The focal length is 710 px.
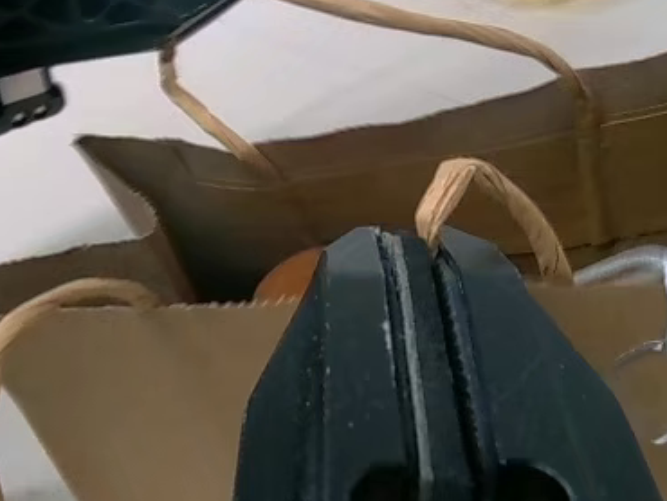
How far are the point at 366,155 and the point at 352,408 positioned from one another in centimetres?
14.6

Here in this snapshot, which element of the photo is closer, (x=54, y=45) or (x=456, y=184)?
(x=456, y=184)

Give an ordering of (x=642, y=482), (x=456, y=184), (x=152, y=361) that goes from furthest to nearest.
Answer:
(x=152, y=361), (x=456, y=184), (x=642, y=482)

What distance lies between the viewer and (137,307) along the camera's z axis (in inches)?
5.30

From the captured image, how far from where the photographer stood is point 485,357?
0.221ft

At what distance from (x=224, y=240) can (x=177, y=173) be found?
0.093 feet

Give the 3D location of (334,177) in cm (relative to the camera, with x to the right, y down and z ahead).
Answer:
(0.0, -2.2, 20.7)

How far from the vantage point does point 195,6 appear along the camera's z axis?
16.7 cm

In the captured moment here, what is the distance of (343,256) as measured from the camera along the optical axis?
0.265 ft

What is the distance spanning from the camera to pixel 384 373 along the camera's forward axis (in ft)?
0.214

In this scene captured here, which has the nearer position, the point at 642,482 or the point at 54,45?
the point at 642,482

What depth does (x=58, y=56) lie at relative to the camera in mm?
174

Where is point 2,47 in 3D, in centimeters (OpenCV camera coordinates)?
(-8.2, -5.0, 17.1)

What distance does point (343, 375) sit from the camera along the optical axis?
0.065 m

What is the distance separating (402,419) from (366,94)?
403mm

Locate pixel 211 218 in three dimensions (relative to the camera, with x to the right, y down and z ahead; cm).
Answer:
(-3.7, -1.0, 21.6)

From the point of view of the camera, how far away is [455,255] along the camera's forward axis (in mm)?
82

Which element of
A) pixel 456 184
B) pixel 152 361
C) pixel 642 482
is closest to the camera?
pixel 642 482

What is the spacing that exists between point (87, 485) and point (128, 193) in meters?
0.080

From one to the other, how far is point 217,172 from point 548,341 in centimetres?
14.8

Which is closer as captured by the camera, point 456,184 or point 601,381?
point 601,381

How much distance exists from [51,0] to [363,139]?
89 millimetres

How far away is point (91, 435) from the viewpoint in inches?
6.28
